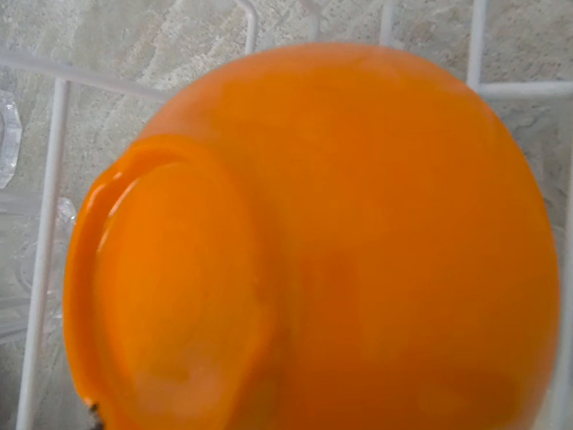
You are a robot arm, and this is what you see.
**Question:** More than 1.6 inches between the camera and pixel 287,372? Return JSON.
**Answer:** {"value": true}

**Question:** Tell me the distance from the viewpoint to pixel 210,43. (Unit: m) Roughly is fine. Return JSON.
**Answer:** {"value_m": 0.21}

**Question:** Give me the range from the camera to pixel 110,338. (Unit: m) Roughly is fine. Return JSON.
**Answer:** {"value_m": 0.10}

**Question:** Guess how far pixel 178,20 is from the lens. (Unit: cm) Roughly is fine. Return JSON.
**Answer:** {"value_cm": 22}

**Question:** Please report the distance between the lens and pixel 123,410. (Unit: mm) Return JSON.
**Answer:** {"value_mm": 93}

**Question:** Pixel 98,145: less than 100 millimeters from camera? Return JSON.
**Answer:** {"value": false}

